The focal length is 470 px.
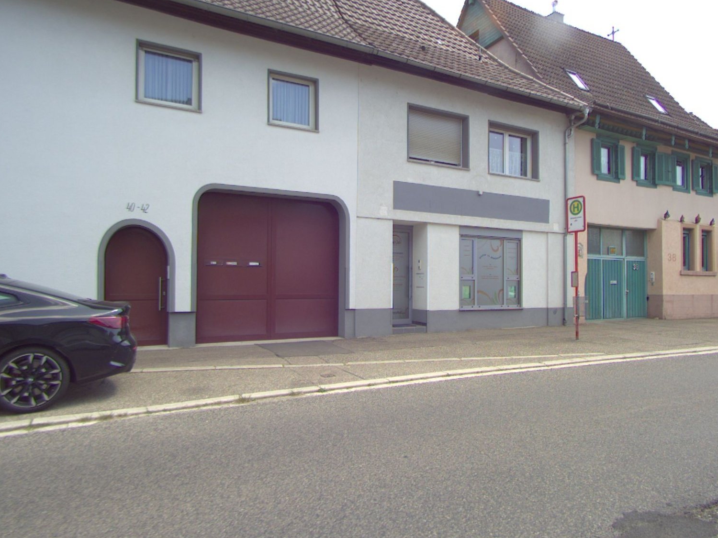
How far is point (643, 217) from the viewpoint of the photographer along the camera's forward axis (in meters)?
15.6

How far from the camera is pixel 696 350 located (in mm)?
9034

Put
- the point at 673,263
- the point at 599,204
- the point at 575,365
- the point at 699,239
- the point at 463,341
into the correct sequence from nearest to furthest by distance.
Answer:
the point at 575,365, the point at 463,341, the point at 599,204, the point at 673,263, the point at 699,239

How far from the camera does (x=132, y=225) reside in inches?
344

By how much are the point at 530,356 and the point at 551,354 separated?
373 millimetres

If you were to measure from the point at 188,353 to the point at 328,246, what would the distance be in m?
3.93

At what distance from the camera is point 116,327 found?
524cm

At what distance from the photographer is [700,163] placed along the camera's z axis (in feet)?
56.9

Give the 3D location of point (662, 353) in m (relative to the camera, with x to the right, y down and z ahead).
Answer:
(5.69, 1.53, 8.72)

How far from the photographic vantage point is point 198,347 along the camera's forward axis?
8.56m

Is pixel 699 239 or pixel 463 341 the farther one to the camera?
pixel 699 239

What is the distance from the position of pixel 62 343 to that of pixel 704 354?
1031 cm

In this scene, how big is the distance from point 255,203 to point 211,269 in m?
1.60

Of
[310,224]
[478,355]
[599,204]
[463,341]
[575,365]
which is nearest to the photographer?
[575,365]

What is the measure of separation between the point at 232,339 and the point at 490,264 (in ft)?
22.6

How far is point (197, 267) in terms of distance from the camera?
30.7 feet

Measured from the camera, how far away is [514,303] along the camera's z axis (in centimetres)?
1287

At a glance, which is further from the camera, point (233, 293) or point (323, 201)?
point (323, 201)

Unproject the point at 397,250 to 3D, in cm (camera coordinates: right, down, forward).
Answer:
(96, -46, 1197)

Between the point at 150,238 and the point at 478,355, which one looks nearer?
the point at 478,355

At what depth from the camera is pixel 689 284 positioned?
16.5 meters

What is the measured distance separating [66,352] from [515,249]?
35.7ft

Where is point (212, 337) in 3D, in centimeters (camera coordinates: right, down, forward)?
(-293, 132, 947)
